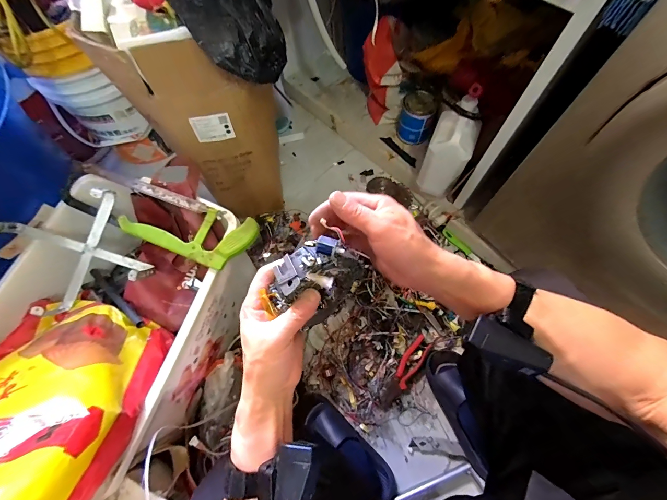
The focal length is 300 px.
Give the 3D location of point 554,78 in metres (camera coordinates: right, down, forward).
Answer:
(0.346, -0.268, 0.466)

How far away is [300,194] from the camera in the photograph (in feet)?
3.308

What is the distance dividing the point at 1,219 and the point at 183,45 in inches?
21.48

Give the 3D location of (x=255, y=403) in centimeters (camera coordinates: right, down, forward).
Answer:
(-7.5, 14.8, 28.8)

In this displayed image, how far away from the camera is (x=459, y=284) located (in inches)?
11.58

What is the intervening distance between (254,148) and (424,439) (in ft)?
2.649

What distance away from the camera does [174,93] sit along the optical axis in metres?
0.578

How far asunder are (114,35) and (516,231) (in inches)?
33.93

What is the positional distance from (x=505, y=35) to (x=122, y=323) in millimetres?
1032

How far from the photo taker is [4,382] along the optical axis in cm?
41.9

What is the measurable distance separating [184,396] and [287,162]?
76.7 centimetres

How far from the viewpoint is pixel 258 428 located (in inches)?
11.25

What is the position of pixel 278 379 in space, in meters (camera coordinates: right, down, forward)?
(-0.054, 0.127, 0.294)

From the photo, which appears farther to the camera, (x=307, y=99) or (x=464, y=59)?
(x=307, y=99)

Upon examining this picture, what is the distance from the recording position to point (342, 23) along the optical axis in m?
0.911

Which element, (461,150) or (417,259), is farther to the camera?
(461,150)

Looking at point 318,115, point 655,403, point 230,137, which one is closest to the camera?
point 655,403

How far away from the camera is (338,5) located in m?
0.882

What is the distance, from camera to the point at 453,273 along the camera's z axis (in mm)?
294

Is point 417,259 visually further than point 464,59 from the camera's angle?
No

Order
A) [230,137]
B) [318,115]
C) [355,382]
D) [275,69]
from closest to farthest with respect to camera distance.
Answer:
[275,69]
[230,137]
[355,382]
[318,115]

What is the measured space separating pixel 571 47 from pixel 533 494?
1.952 ft

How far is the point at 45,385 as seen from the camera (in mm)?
417
